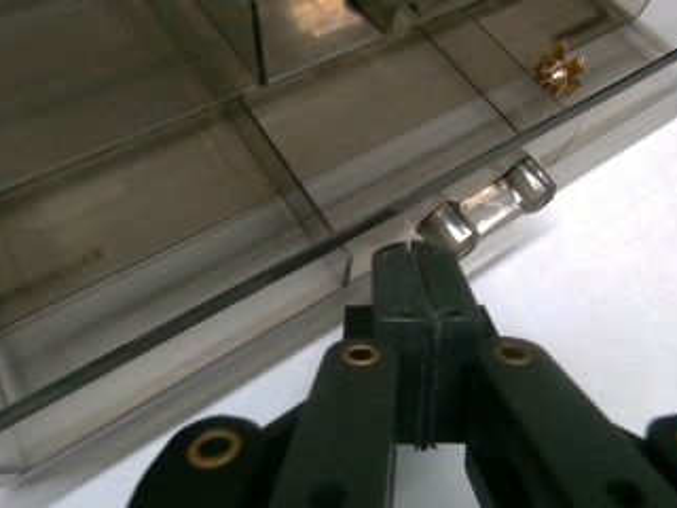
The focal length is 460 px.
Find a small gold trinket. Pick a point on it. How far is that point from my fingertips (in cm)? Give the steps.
Where the fingertips would meet: at (401, 284), depth ~ 11.4 cm
Small gold trinket: at (557, 73), depth ~ 14.8 cm
Ahead = object depth - fingertip depth = 14.8 - 11.4 = 3.4 cm
Right of the fingertips ~ 5.4 cm
Down from the fingertips ~ -6.6 cm
Total distance = sqrt(ahead**2 + right**2 + down**2) = sqrt(3.4**2 + 5.4**2 + (-6.6)**2) = 9.2 cm
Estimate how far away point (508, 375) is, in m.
0.06
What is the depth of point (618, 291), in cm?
12.3
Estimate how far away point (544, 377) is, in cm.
6.4
